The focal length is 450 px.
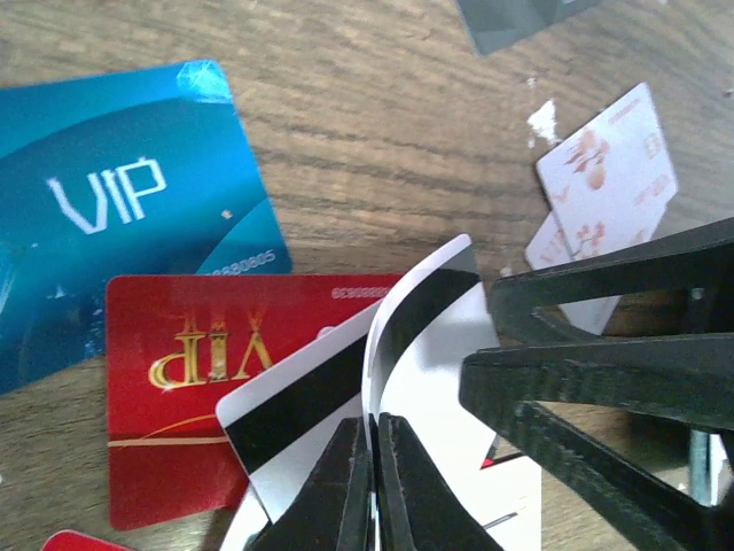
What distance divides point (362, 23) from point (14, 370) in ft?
0.389

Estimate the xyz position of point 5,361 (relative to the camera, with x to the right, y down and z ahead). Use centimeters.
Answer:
(-7.0, 1.6, 8.5)

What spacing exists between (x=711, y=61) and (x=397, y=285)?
0.755 feet

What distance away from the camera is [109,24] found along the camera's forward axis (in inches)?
3.72

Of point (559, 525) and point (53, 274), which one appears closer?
point (53, 274)

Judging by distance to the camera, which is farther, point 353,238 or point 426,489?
point 353,238

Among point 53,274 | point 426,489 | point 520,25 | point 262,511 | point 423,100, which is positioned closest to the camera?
point 426,489

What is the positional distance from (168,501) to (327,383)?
0.145ft

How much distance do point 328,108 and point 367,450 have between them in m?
0.087

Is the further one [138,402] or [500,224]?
[500,224]

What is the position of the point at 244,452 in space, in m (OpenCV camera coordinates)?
(-0.030, 0.041, 0.106)

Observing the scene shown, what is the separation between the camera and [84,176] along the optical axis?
0.300 ft

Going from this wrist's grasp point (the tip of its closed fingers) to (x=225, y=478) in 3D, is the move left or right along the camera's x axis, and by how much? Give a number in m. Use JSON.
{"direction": "left", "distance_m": 0.035}

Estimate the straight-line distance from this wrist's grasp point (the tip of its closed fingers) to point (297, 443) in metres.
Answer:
0.027

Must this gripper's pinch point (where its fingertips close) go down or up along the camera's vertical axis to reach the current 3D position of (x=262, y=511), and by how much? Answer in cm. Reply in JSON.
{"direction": "down", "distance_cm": 2.2}

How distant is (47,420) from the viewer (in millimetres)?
88

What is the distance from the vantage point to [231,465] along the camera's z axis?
106mm

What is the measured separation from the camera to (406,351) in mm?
131

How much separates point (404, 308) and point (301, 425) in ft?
0.139

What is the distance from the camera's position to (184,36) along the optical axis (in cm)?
10.2

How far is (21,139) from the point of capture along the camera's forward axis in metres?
0.086

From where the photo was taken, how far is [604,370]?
0.088 metres

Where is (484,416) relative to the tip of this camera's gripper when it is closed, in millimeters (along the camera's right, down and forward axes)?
(27, -2, 13)

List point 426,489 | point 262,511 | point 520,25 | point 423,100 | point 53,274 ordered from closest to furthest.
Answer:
1. point 426,489
2. point 53,274
3. point 262,511
4. point 423,100
5. point 520,25

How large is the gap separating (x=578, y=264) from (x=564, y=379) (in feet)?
0.172

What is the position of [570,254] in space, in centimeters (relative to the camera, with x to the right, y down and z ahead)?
(7.6, -1.0, 17.1)

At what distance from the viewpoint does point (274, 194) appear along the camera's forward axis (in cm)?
11.3
